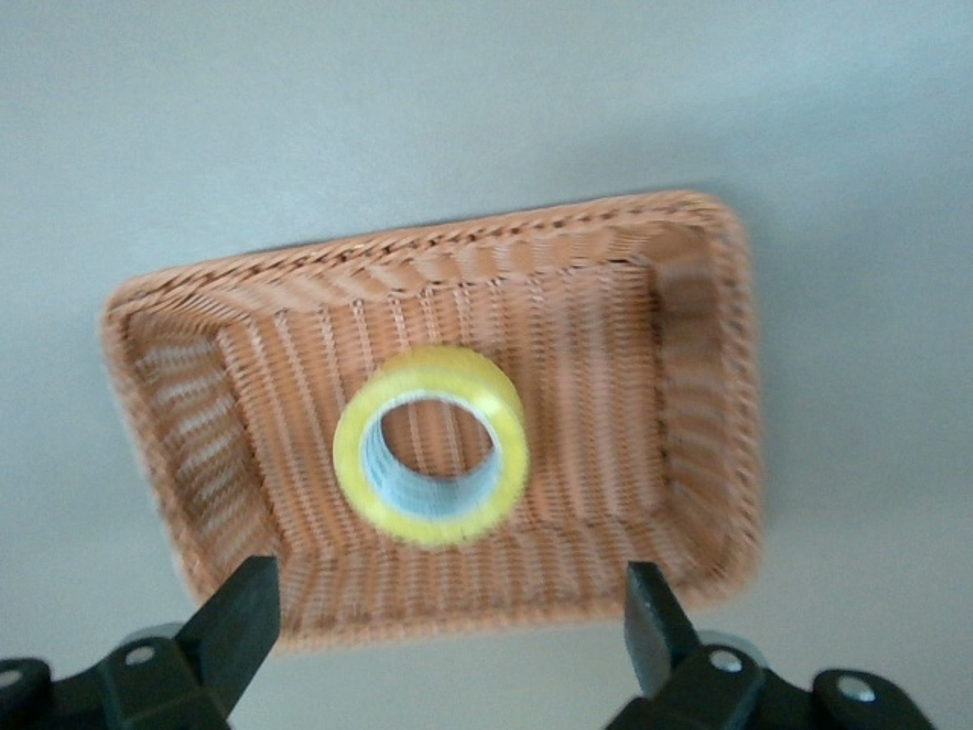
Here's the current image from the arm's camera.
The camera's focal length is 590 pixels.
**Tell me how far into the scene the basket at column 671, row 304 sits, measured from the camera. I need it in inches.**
Estimated at 13.6 inches.

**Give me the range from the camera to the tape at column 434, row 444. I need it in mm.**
Roughly 390 millimeters.

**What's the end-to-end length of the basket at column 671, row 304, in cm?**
34.4 centimeters or so.

